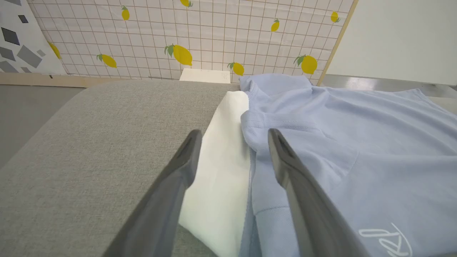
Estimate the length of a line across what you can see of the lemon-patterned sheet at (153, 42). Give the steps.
Physical size ≈ 126.4 cm
Opposite edges: (49, 42), (335, 42)
Apparent size = 335 − 49 = 286 px
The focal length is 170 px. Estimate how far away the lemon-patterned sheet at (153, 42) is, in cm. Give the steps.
Depth = focal length × physical size ÷ apparent size = 170 × 126.4 ÷ 286 = 75.1 cm
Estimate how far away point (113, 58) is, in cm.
79.2
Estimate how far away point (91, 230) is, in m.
0.145
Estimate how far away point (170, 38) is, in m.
0.738
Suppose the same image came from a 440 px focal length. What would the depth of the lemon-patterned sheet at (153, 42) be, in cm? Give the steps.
Depth = focal length × physical size ÷ apparent size = 440 × 126.4 ÷ 286 = 194.5 cm
